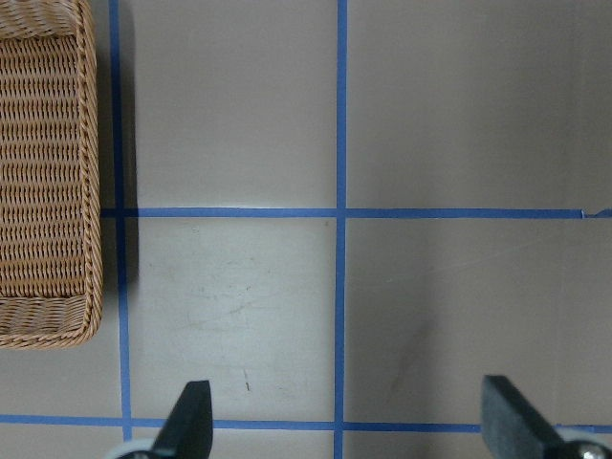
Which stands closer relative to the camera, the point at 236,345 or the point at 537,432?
the point at 537,432

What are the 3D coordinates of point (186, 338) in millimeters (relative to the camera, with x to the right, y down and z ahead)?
(-136, 121, 487)

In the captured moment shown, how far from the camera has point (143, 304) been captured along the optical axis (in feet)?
1.592

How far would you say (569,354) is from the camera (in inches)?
18.78

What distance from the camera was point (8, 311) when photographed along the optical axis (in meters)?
0.462

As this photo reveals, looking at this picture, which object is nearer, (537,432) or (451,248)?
(537,432)

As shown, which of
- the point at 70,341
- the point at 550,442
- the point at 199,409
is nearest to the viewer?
the point at 550,442

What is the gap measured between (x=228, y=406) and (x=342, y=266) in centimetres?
20.4

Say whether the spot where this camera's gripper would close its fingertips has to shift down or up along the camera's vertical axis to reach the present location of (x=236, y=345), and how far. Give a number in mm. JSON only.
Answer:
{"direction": "down", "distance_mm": 70}

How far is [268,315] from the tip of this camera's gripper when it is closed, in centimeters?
32.9

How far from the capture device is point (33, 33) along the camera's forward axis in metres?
0.446

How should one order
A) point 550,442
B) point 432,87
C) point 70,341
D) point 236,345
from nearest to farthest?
point 550,442
point 70,341
point 432,87
point 236,345

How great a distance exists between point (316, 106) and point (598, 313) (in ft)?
1.223

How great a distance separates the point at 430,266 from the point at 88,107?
0.371 m

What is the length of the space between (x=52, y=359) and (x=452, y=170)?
0.485 metres

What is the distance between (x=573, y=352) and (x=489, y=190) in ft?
0.654

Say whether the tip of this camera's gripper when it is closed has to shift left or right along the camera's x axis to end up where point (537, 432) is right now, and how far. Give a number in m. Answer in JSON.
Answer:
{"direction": "right", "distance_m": 0.046}

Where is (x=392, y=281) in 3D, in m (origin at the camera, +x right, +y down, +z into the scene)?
(0.088, 0.057, 0.475)

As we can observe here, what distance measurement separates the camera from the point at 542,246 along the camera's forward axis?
0.467 metres

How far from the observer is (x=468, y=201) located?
18.31 inches

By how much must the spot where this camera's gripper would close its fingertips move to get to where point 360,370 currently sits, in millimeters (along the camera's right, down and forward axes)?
(44, 97, 324)

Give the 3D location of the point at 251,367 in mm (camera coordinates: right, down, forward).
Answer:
(-64, 154, 488)

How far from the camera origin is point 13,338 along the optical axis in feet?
1.399

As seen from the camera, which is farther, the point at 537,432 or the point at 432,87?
the point at 432,87

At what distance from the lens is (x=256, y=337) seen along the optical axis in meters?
0.485

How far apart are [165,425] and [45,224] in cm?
42.9

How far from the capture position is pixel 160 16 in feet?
1.497
